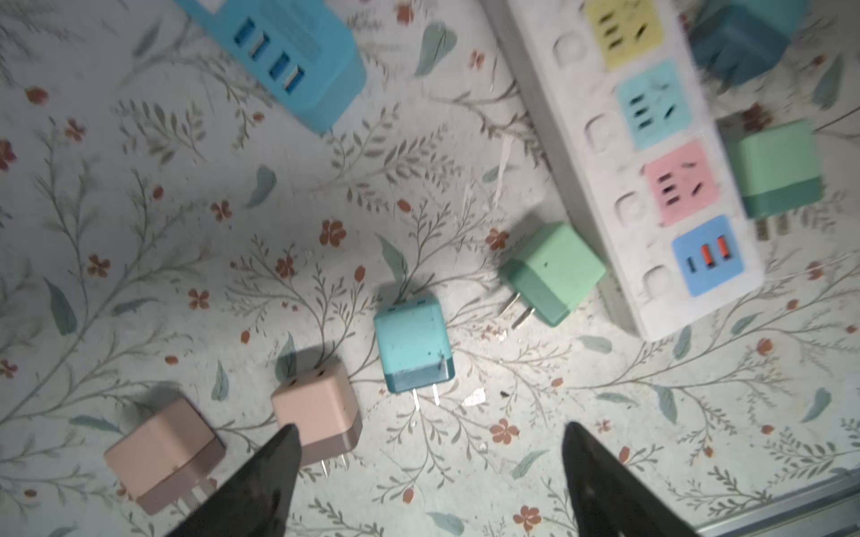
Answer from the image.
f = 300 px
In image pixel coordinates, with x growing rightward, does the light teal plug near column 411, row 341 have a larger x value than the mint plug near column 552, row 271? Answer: No.
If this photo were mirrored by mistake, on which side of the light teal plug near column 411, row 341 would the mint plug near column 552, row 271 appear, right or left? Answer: Left.
